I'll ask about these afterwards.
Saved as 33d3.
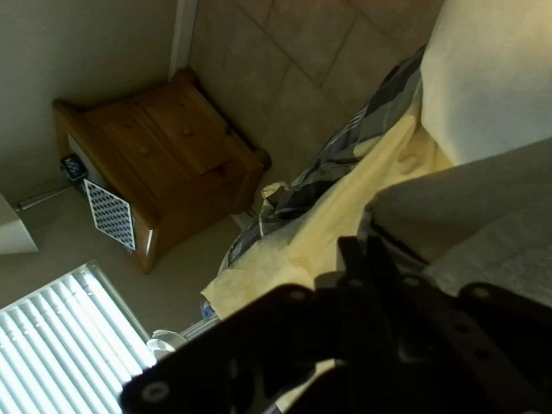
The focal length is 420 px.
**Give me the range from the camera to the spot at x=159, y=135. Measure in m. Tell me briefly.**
It's about 1.79 m away.

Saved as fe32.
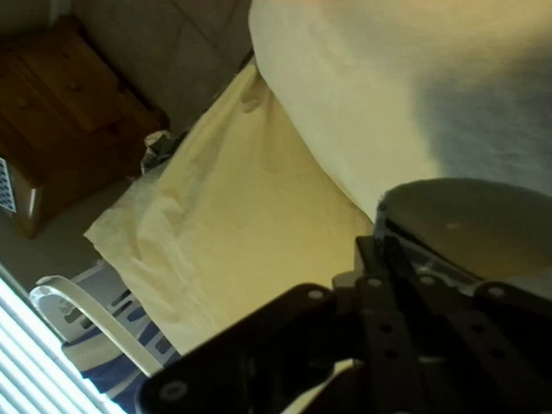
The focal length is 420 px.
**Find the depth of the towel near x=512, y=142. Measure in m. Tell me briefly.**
Somewhere near 0.22 m.

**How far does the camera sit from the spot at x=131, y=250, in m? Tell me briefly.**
I'd estimate 0.59 m.

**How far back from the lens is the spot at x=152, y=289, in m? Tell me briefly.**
It's 0.59 m away.

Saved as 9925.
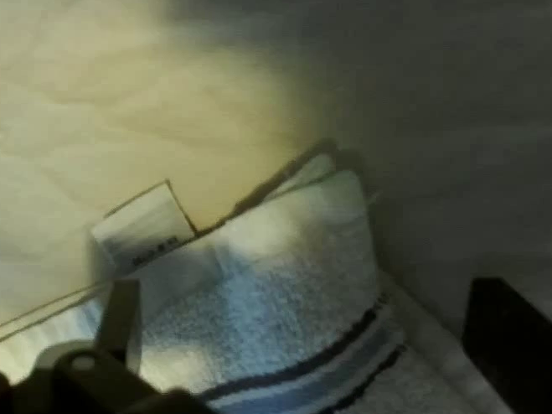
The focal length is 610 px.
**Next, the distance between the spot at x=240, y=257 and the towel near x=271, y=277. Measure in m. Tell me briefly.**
Best guess: 0.01 m.

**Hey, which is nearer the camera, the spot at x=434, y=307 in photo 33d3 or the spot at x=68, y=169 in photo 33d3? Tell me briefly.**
It's the spot at x=434, y=307 in photo 33d3.

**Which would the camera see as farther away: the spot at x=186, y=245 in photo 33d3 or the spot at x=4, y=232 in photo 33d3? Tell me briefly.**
The farther one is the spot at x=186, y=245 in photo 33d3.

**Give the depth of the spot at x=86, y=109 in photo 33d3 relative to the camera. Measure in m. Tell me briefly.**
I'd estimate 1.77 m.

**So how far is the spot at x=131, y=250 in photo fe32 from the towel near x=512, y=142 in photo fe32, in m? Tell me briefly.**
My estimate is 0.50 m.

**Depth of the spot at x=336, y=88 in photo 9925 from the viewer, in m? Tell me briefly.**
Somewhere near 0.17 m.

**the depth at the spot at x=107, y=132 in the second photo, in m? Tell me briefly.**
Depth: 1.77 m.

